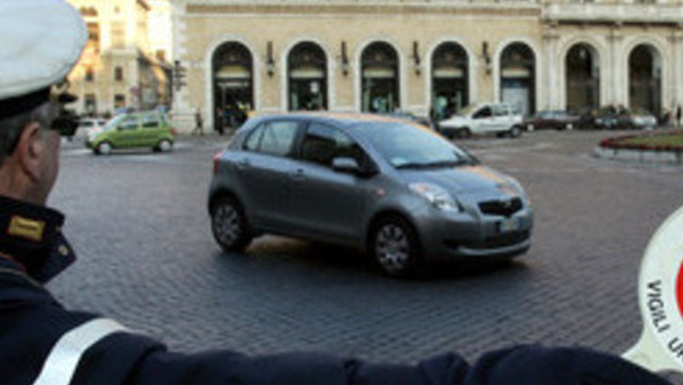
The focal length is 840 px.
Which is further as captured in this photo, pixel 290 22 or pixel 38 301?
pixel 290 22

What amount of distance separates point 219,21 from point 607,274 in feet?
141

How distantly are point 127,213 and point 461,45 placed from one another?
39.2 m

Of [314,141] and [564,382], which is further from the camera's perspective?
[314,141]

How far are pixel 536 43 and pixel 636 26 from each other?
678 centimetres

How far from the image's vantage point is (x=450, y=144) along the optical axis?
9940 mm

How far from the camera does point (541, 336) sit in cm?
633

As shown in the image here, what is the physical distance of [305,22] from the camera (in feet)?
162

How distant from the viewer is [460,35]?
50.9 metres

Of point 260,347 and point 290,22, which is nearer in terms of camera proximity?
point 260,347

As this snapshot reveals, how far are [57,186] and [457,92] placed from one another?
35.8 meters

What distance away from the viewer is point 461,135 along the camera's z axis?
4171 centimetres

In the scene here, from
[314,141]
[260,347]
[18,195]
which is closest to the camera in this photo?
[18,195]

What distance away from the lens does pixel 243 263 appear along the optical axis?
32.1 ft

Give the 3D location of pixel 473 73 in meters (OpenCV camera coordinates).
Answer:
(8.12, -7.32, 51.30)

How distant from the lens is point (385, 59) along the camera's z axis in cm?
5082

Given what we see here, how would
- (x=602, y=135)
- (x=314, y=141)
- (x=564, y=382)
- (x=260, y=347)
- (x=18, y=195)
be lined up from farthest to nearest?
(x=602, y=135)
(x=314, y=141)
(x=260, y=347)
(x=18, y=195)
(x=564, y=382)

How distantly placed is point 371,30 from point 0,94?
4967 cm

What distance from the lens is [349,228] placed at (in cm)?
927

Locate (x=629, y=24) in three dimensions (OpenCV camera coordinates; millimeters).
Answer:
(18308, -10640, 52027)

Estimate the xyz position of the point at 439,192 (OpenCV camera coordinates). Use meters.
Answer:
(1.01, 0.00, 8.63)

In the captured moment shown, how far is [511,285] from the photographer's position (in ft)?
26.9

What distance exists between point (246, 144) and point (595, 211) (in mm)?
5848
